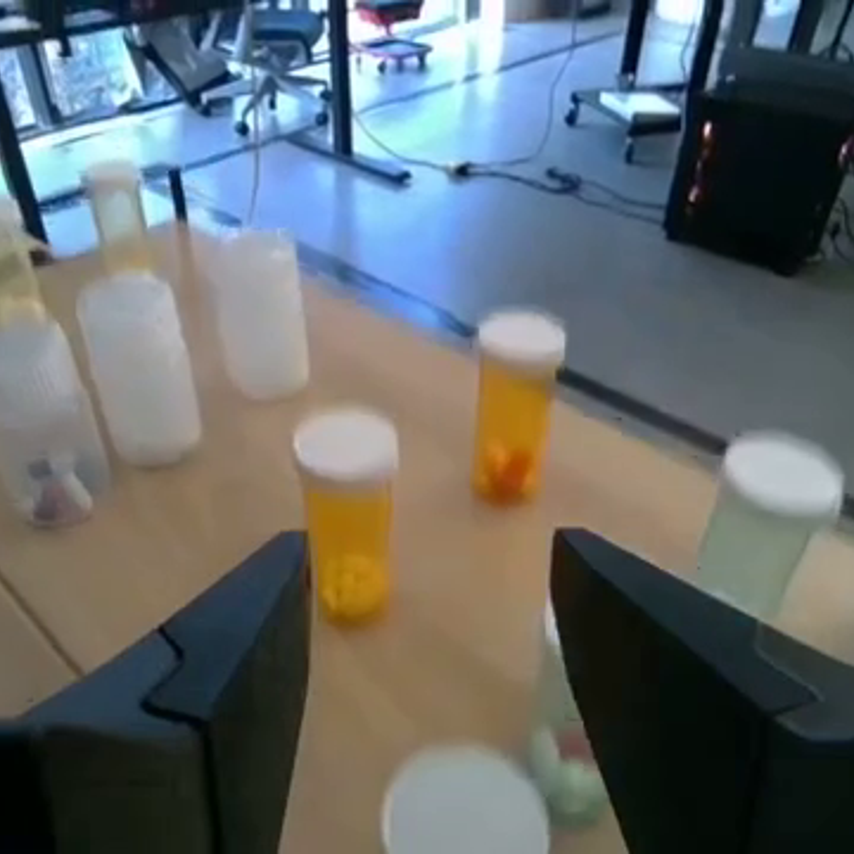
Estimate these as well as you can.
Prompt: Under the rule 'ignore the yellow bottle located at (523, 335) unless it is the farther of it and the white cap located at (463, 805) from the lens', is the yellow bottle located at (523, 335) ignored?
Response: no

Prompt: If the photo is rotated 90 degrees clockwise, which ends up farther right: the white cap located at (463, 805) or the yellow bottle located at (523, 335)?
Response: the yellow bottle

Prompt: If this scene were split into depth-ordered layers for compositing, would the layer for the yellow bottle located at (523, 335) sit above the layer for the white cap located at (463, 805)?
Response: no

